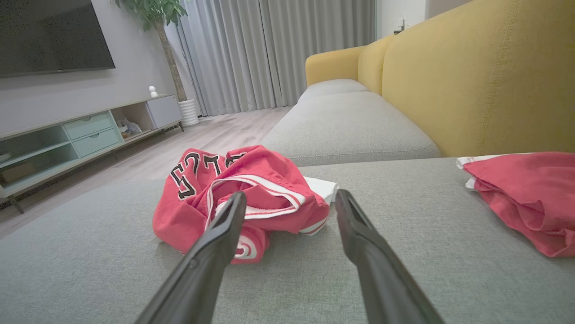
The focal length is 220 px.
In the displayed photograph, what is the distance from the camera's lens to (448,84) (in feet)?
1.946

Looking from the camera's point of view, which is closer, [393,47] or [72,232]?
[72,232]

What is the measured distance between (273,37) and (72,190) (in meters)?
3.087

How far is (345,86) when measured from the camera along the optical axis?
5.998ft

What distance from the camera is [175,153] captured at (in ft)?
6.911

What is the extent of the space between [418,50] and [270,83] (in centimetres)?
303.7

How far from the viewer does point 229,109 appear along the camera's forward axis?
3.839 m

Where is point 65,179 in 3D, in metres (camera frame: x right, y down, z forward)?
(-1.977, -0.003, 1.898)

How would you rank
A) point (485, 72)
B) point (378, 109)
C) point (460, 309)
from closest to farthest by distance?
point (460, 309) → point (485, 72) → point (378, 109)

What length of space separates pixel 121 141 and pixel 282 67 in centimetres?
243.5

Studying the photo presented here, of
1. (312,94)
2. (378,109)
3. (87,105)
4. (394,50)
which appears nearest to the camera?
(378,109)

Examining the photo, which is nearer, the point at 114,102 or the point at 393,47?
the point at 393,47

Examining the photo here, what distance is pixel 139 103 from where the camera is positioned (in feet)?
7.943

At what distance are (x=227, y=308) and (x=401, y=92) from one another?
1.122 meters

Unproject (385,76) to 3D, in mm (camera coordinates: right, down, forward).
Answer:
(599, -633, 1343)

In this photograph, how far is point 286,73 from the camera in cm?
345.0

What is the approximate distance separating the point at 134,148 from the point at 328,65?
8.074 ft

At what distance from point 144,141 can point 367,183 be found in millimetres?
3116

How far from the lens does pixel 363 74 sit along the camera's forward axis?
2070 mm

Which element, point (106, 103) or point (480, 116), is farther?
point (106, 103)

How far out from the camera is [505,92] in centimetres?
44.3

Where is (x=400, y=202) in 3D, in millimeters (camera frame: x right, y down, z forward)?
(147, 29, 287)

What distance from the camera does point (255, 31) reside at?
326.0 cm
